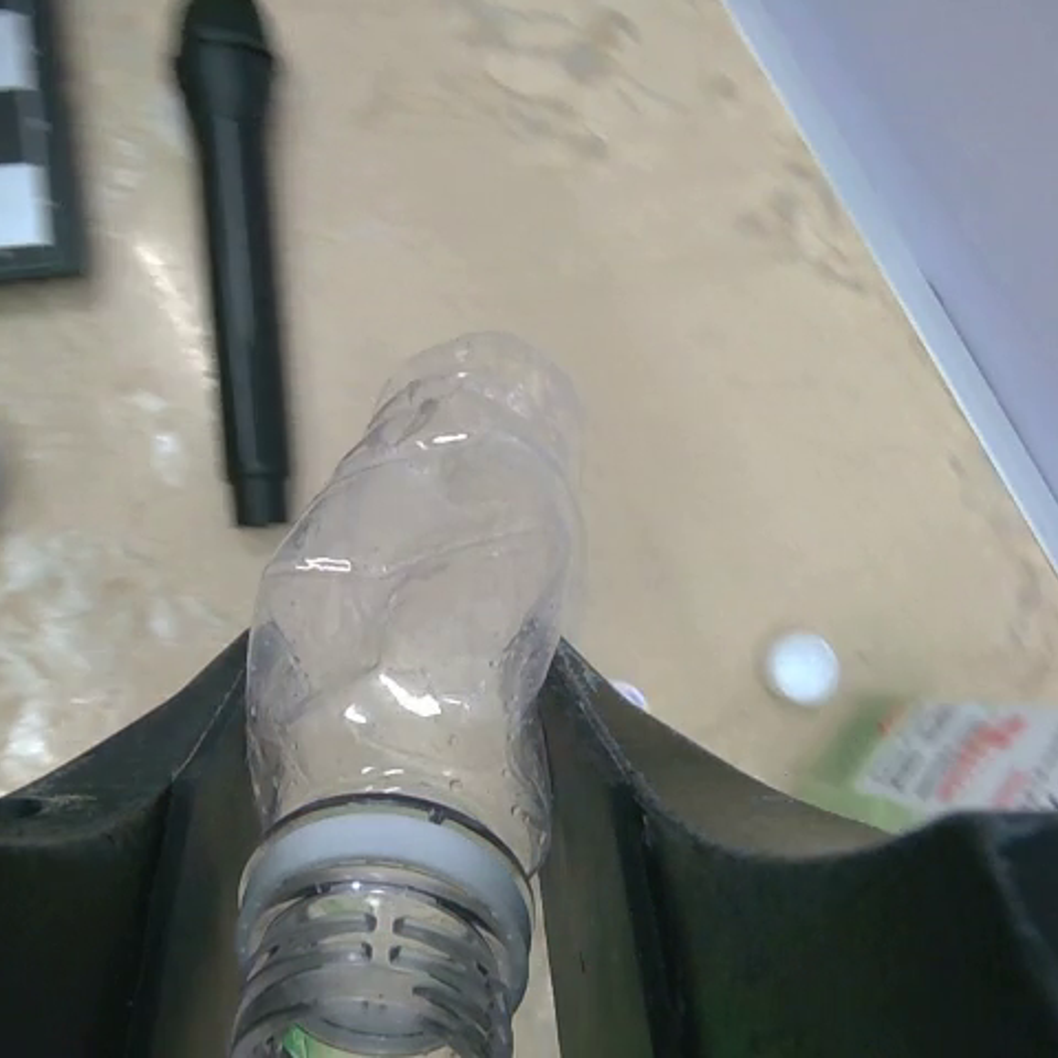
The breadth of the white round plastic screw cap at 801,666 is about 1.3 in.
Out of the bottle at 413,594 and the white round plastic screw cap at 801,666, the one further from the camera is the white round plastic screw cap.
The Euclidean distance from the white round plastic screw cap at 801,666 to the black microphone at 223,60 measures 14.3 in.
